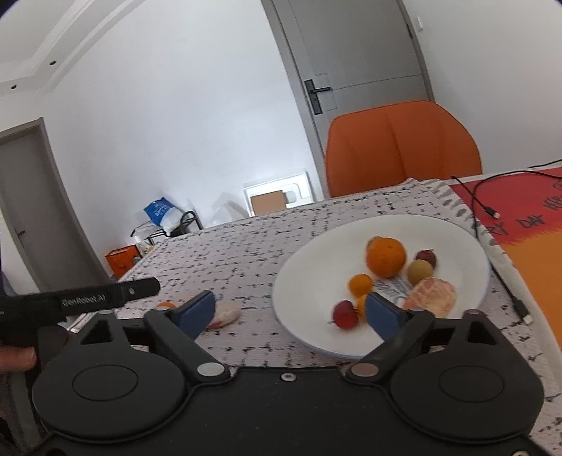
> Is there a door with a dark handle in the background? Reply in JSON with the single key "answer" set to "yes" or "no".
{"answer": "yes"}
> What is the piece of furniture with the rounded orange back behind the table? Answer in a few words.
An orange chair
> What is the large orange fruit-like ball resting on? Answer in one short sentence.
It is resting on the white plate.
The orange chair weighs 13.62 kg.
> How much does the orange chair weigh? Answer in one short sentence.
The orange chair weighs 13.62 kg.
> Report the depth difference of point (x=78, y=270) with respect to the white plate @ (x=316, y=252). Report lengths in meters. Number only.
1.74
